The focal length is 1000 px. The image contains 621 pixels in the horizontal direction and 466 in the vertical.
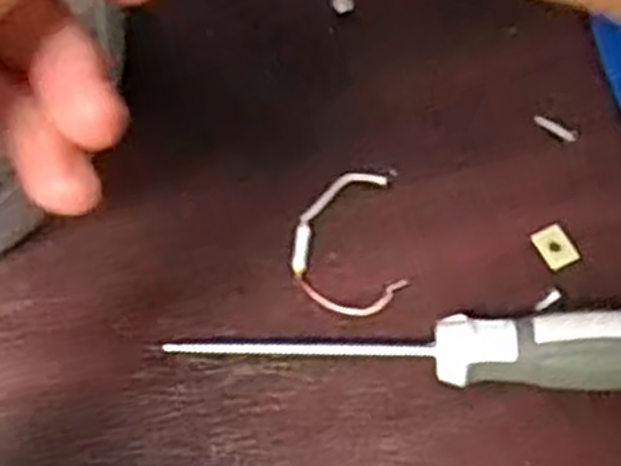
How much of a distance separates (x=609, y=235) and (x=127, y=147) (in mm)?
187

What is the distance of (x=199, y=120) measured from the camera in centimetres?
39.8

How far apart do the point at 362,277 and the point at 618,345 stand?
9.4 cm

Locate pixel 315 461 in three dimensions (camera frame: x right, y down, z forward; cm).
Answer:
(0.2, 7.7, 33.7)

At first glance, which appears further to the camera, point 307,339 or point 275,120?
point 275,120

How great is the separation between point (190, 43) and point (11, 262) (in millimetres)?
112

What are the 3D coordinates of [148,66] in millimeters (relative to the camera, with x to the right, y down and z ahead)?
(-65, -67, 404)

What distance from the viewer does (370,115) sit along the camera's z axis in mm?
393

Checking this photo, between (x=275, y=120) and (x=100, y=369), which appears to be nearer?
(x=100, y=369)

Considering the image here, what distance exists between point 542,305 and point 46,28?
231 mm

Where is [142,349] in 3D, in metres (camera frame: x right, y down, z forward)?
(-0.060, 0.042, 0.359)

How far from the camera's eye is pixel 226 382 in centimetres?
35.1

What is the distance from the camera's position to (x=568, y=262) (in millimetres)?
364

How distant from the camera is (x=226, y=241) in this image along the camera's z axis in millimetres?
378

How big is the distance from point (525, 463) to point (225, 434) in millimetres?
102

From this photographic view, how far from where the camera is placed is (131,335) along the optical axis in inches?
14.20

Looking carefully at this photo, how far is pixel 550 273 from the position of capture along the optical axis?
36.3 centimetres

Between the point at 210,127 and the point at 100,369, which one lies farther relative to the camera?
the point at 210,127

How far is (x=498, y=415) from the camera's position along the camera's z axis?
1.106 ft

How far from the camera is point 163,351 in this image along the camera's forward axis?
356mm

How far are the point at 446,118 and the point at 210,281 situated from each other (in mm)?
114
